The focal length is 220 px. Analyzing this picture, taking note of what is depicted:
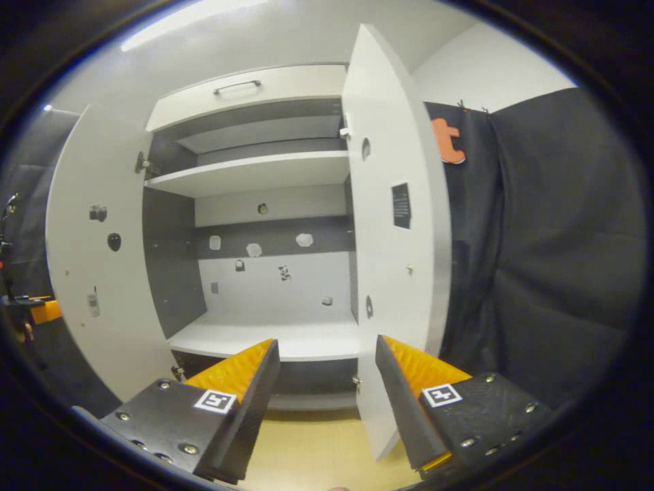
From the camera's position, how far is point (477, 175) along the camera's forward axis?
0.869 meters

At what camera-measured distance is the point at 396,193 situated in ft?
0.613

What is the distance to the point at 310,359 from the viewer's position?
0.437 meters

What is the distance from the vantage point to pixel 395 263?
20.3cm

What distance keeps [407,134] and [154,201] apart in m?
0.585

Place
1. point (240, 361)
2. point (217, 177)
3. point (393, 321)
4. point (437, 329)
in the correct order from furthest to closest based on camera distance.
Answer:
point (217, 177)
point (393, 321)
point (437, 329)
point (240, 361)

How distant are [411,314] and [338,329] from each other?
481 mm

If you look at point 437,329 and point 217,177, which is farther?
point 217,177

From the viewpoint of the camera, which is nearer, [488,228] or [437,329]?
[437,329]

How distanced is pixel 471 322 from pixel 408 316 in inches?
46.47

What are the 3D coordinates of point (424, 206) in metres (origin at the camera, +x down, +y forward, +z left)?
(-0.031, 0.140, -0.068)

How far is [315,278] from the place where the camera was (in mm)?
720

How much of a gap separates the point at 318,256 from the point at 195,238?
1.436 ft

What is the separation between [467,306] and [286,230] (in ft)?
3.332

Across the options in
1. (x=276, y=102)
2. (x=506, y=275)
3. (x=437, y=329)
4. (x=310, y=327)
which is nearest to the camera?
(x=437, y=329)

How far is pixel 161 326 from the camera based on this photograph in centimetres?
40.6

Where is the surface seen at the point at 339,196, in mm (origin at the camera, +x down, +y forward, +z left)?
(-180, 698, -42)

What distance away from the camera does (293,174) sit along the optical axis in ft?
1.737

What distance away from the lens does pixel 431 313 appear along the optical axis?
0.443ft

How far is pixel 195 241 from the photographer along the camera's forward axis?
26.22 inches

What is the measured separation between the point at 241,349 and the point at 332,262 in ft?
1.366

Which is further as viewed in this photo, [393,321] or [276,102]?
[276,102]

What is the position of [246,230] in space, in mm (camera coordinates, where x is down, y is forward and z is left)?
(-57, 697, 270)
